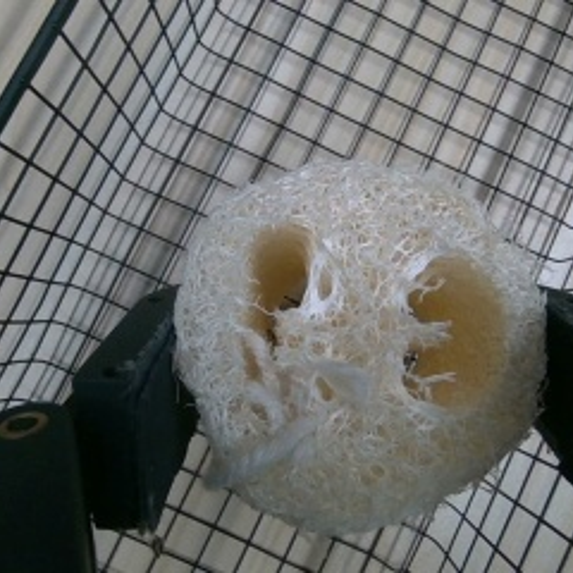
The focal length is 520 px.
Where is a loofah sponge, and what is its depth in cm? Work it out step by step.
Location: (359, 304)
Edges: (359, 163), (359, 531)
Size in the image = 531 − 163 = 368 px
Physical size ≈ 5.7 cm
Depth = focal length × physical size ÷ size in the image = 520 × 5.7 ÷ 368 = 8.1 cm
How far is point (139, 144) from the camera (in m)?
0.171
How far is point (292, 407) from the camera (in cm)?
7.6
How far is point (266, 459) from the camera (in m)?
0.073
